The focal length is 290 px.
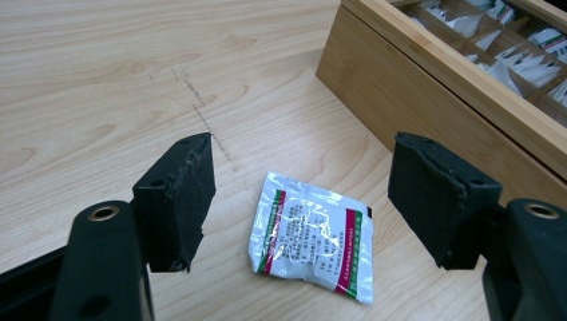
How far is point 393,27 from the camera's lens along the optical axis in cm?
20.9

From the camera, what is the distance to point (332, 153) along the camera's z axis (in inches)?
9.40

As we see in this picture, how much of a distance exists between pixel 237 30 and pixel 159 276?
0.258 m

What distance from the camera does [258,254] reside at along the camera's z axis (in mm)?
171

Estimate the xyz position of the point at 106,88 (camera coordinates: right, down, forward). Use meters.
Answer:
(-0.142, -0.057, 0.232)

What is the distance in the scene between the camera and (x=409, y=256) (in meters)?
0.199

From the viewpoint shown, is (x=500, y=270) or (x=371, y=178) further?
(x=371, y=178)

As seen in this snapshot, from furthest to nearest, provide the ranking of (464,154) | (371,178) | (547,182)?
(371,178)
(464,154)
(547,182)

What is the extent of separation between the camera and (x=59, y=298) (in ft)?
0.158

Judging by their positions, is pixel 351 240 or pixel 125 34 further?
pixel 125 34

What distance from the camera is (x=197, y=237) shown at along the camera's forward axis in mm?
89

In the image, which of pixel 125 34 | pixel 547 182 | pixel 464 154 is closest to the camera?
pixel 547 182

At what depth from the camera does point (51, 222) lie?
16.6cm

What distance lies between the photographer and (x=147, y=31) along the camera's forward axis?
283 mm

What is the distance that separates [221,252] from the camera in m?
0.176

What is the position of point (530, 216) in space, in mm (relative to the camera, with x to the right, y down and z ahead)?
(56, 13, 64)

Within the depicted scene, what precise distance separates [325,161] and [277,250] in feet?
0.290

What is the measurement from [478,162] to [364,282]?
0.111 metres

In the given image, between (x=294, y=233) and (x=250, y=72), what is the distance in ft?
0.543

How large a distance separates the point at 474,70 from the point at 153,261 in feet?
0.712

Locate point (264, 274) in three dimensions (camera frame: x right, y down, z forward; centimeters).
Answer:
(-1.1, 6.9, 17.3)

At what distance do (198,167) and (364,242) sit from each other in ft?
0.457

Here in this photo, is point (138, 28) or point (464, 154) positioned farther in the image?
point (138, 28)
